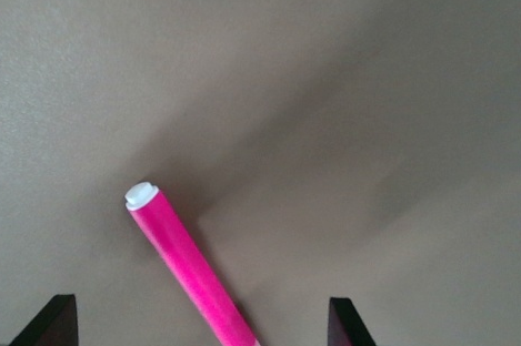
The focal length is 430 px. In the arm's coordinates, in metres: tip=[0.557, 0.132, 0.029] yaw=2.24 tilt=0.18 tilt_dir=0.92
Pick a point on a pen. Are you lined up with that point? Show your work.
Pen: at (193, 277)
Going straight down, the gripper lands at: (208, 264)
Offset right in the image ≈ -0.007 m
Offset up in the image ≈ -0.005 m
Image right, in the arm's axes = (cos(yaw), sin(yaw)) = (cos(2.24), sin(2.24)) = (-0.620, 0.784)
Image up, in the arm's axes = (-sin(yaw), cos(yaw)) = (-0.784, -0.620)
Move = offset right × image right + offset up × image up = -0.007 × (-0.620, 0.784) + (-0.005) × (-0.784, -0.620) = (0.008, -0.002) m
Goal = tip + move = (0.557, 0.132) + (0.008, -0.002) = (0.565, 0.130) m
Distance to move = √(0.008² + (-0.002)²) = 0.008 m
Lined up (within 0.02 m)? 0.008 < 0.02, so yes
